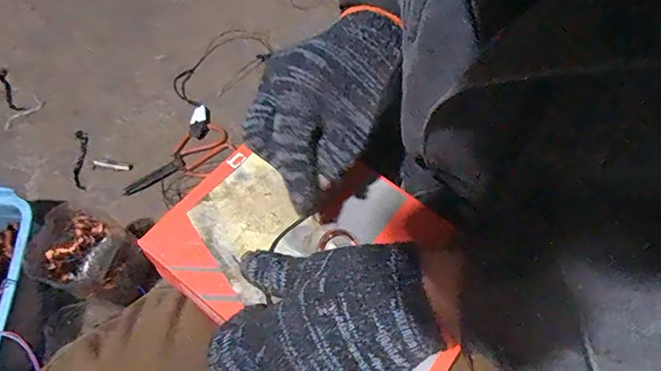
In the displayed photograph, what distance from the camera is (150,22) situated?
0.911 m

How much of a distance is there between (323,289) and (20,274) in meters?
0.517

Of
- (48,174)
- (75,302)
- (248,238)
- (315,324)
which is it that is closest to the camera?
(315,324)

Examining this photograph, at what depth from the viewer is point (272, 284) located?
0.281 metres

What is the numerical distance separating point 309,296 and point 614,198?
156mm

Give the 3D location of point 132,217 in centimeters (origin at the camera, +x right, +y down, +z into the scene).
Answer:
(-34.1, 5.5, 79.2)

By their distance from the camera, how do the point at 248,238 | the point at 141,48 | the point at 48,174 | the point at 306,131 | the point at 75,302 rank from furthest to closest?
the point at 141,48 > the point at 48,174 > the point at 75,302 > the point at 248,238 > the point at 306,131

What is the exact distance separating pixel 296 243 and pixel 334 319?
99mm

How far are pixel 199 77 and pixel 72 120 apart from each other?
0.240 meters

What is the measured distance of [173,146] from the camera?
2.715 feet

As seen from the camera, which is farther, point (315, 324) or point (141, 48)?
point (141, 48)

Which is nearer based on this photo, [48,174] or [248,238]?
[248,238]

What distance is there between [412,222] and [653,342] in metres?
0.158

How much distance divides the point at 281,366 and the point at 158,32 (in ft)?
2.758

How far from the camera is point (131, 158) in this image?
2.691 ft

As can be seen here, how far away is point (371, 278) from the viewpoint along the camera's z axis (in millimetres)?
238

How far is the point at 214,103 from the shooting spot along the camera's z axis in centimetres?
86.4

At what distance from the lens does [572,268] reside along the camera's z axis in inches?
8.63

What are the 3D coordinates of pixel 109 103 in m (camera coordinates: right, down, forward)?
(-0.412, -0.152, 0.857)

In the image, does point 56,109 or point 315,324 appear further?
point 56,109

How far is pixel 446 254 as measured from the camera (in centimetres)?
23.6

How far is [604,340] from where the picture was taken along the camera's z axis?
0.680 feet

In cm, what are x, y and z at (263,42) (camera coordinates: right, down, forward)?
(-13.6, -29.0, 93.3)
